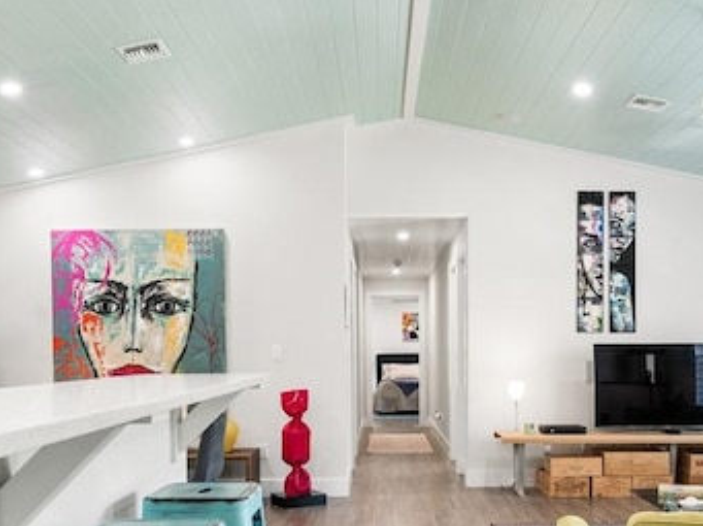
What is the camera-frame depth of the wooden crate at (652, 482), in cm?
584.0
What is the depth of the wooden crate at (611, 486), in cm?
583.2
